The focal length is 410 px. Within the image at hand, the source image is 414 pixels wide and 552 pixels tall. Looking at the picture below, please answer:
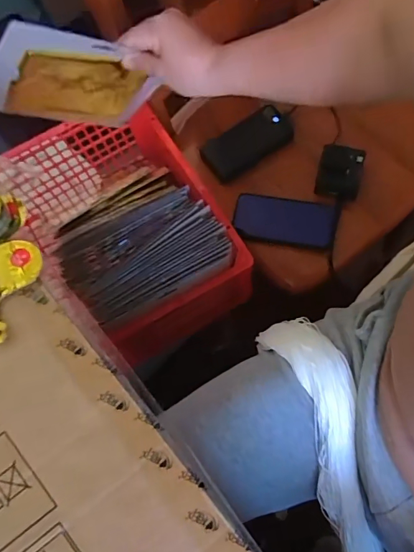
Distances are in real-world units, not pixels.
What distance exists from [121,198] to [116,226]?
0.10 m

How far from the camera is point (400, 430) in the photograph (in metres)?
0.31

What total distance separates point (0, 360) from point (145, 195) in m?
0.42

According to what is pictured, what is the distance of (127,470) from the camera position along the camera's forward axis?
0.889 ft

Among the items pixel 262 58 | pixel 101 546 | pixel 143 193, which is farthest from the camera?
pixel 143 193

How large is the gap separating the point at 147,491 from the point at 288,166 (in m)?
0.63

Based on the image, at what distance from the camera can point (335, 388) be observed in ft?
1.17

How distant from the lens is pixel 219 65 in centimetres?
48.2

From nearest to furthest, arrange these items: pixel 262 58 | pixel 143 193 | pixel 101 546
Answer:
pixel 101 546, pixel 262 58, pixel 143 193

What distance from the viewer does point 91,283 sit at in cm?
57.7

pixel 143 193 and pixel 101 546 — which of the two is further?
pixel 143 193

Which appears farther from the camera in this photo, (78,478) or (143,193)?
(143,193)

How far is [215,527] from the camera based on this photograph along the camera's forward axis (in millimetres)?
249

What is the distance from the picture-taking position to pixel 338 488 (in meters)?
0.36

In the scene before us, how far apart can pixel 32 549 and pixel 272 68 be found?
0.46 metres

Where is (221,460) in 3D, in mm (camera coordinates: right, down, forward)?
(15, 175, 357)

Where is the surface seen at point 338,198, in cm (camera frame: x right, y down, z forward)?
(23.0, -12.0, 70.9)

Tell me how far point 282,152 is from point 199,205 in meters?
0.25

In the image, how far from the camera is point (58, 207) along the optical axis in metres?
0.84

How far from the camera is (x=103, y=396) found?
296 mm

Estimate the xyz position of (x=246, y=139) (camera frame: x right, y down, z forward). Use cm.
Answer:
(7.9, -22.3, 77.8)

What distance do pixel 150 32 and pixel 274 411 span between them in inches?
16.49

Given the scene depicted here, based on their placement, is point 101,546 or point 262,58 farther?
point 262,58
